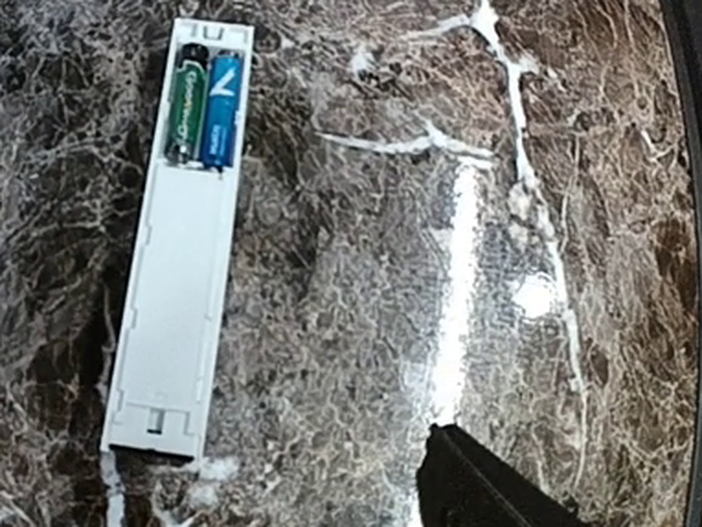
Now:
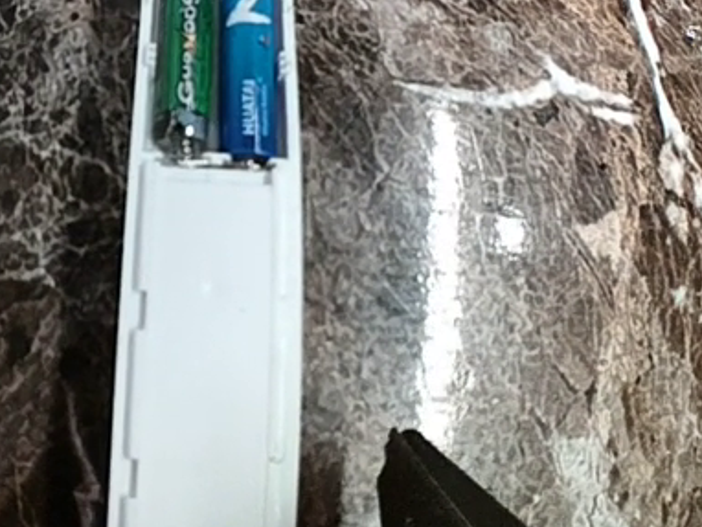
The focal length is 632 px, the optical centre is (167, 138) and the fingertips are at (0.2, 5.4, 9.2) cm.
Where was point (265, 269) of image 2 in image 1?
[213, 220]
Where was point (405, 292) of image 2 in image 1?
[305, 255]
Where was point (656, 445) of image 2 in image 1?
[485, 382]
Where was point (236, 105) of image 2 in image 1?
[208, 138]
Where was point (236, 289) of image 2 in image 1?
[196, 229]
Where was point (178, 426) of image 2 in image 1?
[160, 294]
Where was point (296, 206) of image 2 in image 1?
[234, 191]
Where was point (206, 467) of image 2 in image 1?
[172, 316]
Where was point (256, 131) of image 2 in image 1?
[217, 152]
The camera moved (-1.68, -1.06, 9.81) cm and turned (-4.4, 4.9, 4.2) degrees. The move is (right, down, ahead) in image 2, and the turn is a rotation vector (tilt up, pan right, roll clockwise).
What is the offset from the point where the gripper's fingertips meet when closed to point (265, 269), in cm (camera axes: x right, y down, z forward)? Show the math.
In image 1: (213, 220)
Lens distortion: small
Corrected for the turn = (213, 220) rotated by (4.4, -4.9, -4.2) degrees = (163, 169)
Shift in x = 163 - 265 = -102 px
Pixels from centre = 163 - 167 = -4 px
Depth = (focal length * move right - pixels from centre * move ahead) / shift = (632 * (-1.68) - (-4) * 9.81) / (-102) = (-1061.76 - (-39.24)) / (-102) = -1022.52 / (-102) = 10.0 cm
Right of the camera = (x - centre x) * depth / focal length = (265 - 167) * 10.0 / 632 = 1.6 cm
Down from the camera = (y - centre y) * depth / focal length = (269 - 138) * 10.0 / 632 = 2.1 cm
From the fingertips = (right, down, depth) - fingertips = (1.6, 2.1, 10.0) - (0.2, 5.4, 9.2) = (1.4, -3.3, 0.8) cm
Between the fingers? no
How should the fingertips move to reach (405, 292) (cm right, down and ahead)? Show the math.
In image 1: (305, 255)
Lens distortion: large, but it has little effect on this depth
Corrected for the turn = (305, 255) rotated by (4.4, -4.9, -4.2) degrees = (254, 196)
Shift in x = 254 - 405 = -151 px
Pixels from centre = 254 - 167 = 87 px
Depth = (focal length * move right - pixels from centre * move ahead) / shift = (632 * (-1.68) - 87 * 9.81) / (-151) = (-1061.76 - 853.47) / (-151) = -1915.23 / (-151) = 12.7 cm
Right of the camera: about 5.1 cm
Down from the camera: about 3.3 cm
From the fingertips = (right, down, depth) - fingertips = (5.1, 3.3, 12.7) - (0.2, 5.4, 9.2) = (4.9, -2.1, 3.5) cm
Between the fingers? no
